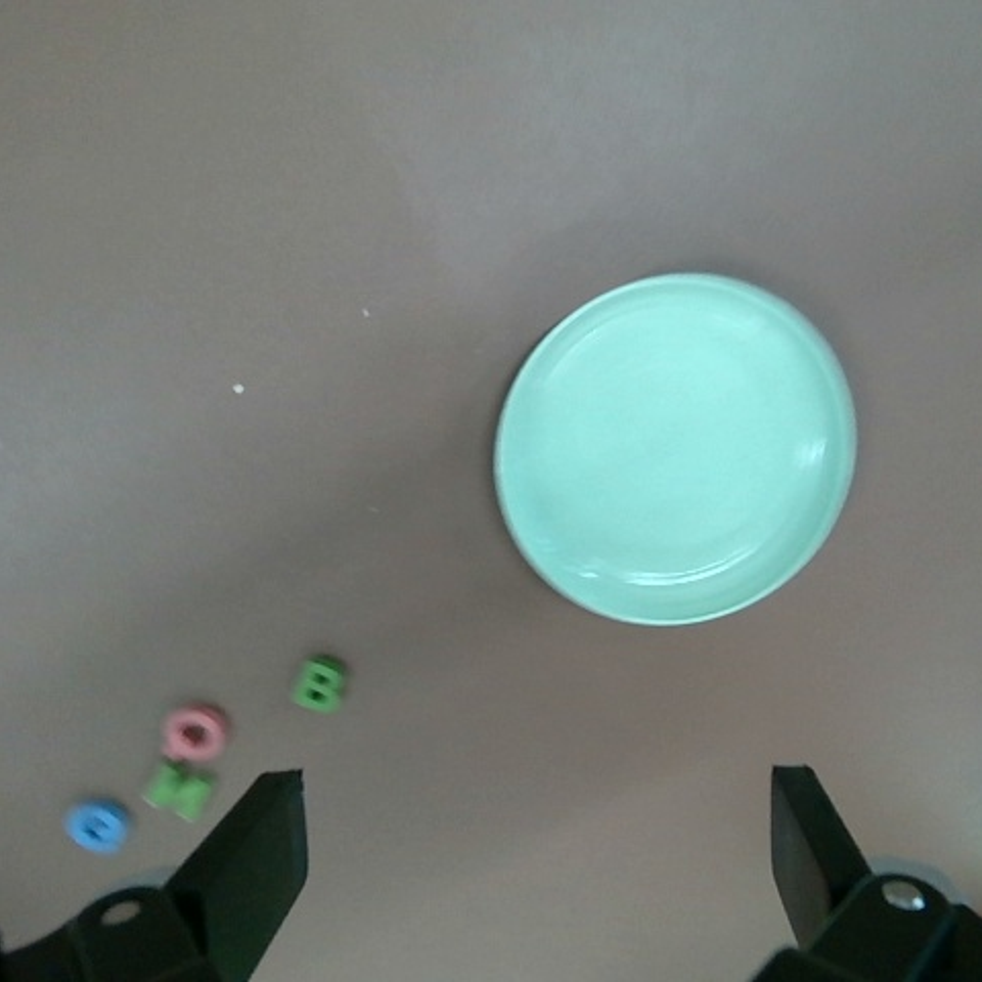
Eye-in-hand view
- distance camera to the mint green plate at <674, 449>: 17.9 inches
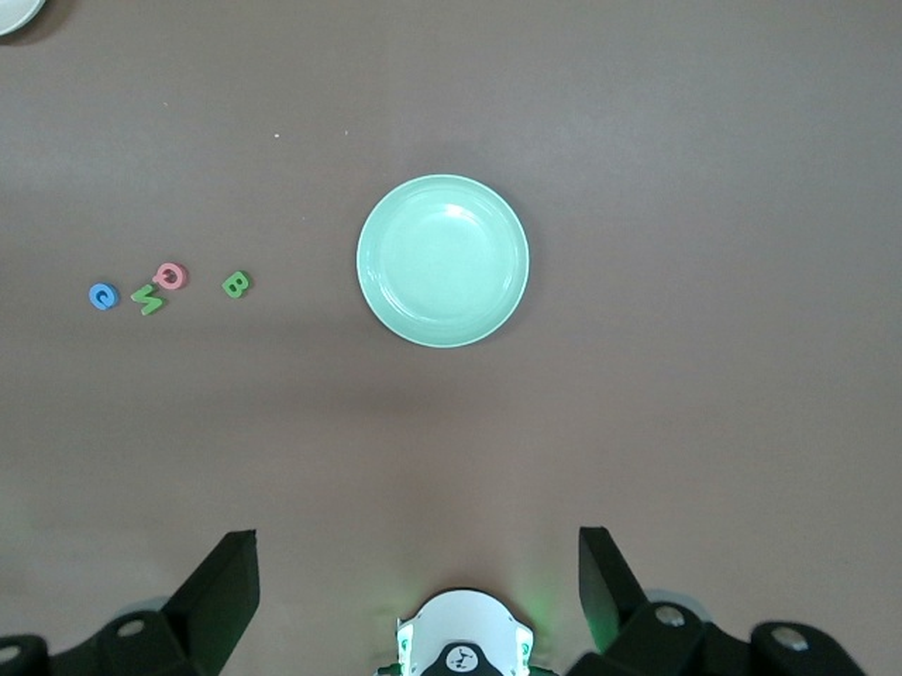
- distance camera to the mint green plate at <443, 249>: 25.4 inches
